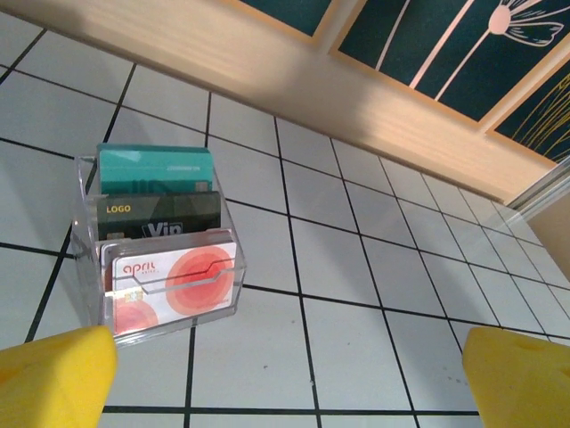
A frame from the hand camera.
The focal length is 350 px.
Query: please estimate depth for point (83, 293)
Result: 0.239 metres
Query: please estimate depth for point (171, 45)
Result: 0.473 metres
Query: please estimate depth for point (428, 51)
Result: 0.523 metres
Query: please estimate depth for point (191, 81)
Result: 0.497 metres
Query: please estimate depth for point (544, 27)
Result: 0.518 metres
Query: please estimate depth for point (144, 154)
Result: 0.255 metres
